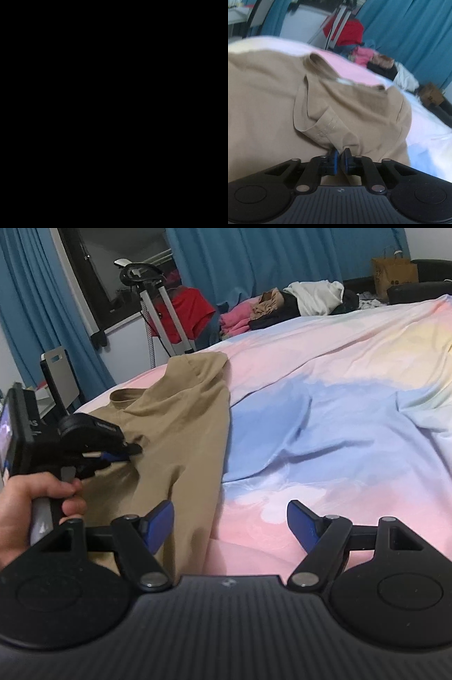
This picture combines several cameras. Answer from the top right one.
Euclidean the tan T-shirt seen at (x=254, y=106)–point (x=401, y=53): 1579 millimeters
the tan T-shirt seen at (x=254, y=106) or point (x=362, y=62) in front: The tan T-shirt seen at (x=254, y=106)
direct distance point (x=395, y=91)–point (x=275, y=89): 210 millimeters
